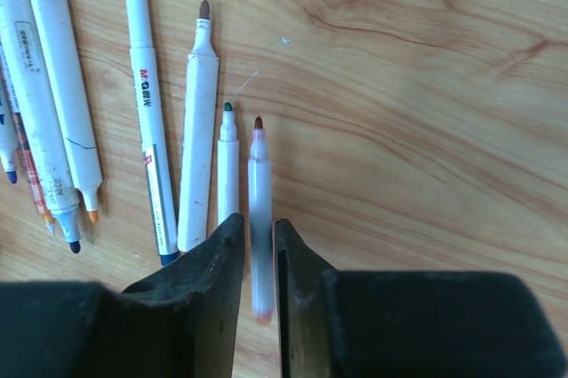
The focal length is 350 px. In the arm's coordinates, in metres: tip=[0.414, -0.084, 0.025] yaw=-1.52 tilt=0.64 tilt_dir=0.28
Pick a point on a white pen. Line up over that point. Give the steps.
White pen: at (202, 60)
Spot straight below the gripper: (258, 223)
Gap right in the image ≈ -0.021 m
Gap up in the image ≈ 0.067 m
Image right, in the arm's axes = (cos(yaw), sin(yaw)) = (cos(-1.52), sin(-1.52)) = (0.051, -0.999)
Image up, in the arm's axes = (-sin(yaw), cos(yaw)) = (0.999, 0.051)
Move = gap right * image right + gap up * image up = -0.021 * (0.051, -0.999) + 0.067 * (0.999, 0.051) = (0.066, 0.024) m
New position = tip + move = (0.414, -0.084) + (0.066, 0.024) = (0.480, -0.060) m
Distance to move = sqrt(0.066^2 + 0.024^2) = 0.070 m
Lined up to begin with (within 0.02 m)? 0.070 >= 0.02, so no
